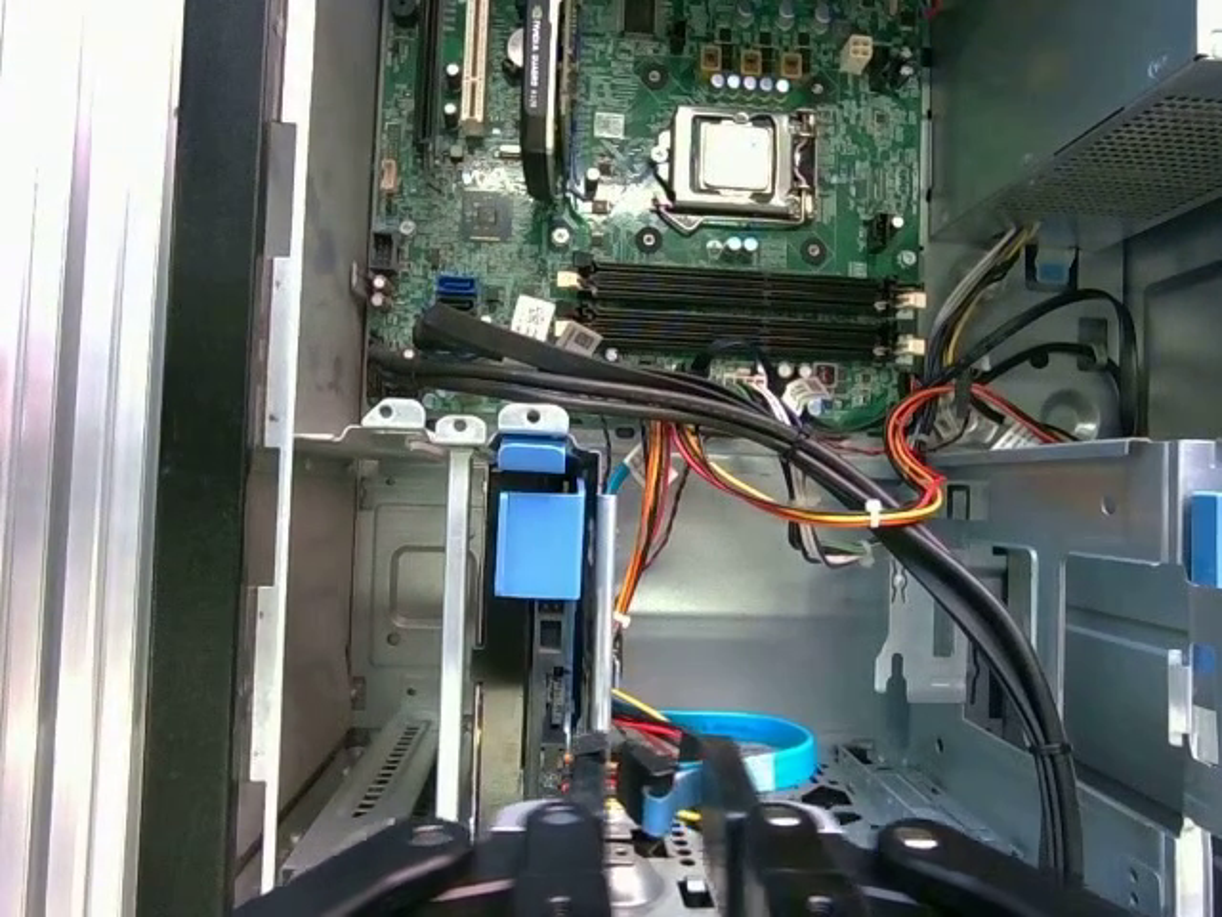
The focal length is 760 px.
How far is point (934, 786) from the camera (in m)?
0.31
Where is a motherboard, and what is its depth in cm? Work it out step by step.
Pixel: (669, 182)
Edge pixels: (374, 198), (920, 211)
Span in pixels = sqrt((920 - 374)^2 + (211 - 198)^2) = 546 px
Real span: about 24.5 cm
Depth = focal length * real span / span in pixels = 760 * 24.5 / 546 = 34.1 cm
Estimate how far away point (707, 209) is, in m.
0.33
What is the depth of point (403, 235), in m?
0.32
